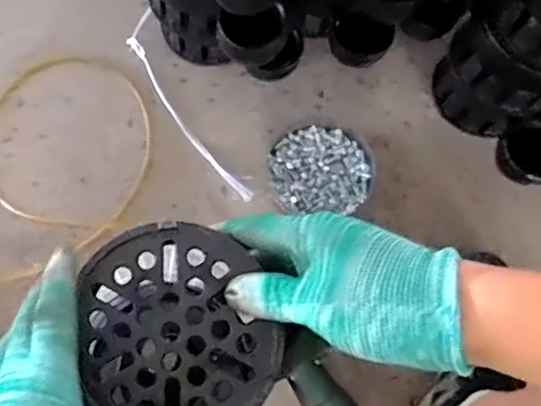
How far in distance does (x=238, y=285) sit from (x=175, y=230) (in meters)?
0.05

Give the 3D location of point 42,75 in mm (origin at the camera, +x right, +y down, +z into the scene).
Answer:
(-312, -176, 778)

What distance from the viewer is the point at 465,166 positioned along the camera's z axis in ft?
2.68

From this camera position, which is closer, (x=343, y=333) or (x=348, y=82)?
(x=343, y=333)

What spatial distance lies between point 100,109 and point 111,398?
0.51 metres

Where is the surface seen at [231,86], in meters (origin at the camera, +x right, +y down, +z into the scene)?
(-0.055, -0.160, 0.822)

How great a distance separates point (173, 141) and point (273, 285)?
1.560 feet

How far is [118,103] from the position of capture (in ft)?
2.58

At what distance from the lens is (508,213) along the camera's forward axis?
80.9 centimetres

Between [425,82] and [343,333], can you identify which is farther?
[425,82]

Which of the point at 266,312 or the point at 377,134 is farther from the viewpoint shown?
the point at 377,134

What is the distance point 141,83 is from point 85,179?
0.15 m

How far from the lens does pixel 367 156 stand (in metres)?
0.78

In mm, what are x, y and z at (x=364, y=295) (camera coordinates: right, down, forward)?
(47, 47, 316)

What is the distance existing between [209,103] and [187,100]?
2.9cm

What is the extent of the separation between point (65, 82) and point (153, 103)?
0.12 metres

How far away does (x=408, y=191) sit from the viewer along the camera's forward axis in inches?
31.02

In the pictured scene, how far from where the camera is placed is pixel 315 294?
0.33m

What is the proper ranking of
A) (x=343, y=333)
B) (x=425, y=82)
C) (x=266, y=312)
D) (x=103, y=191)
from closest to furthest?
1. (x=343, y=333)
2. (x=266, y=312)
3. (x=103, y=191)
4. (x=425, y=82)

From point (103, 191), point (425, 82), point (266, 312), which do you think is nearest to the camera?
point (266, 312)

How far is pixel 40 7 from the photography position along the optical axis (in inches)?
32.86

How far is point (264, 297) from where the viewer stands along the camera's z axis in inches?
13.91

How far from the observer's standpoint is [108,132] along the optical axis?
0.78 metres
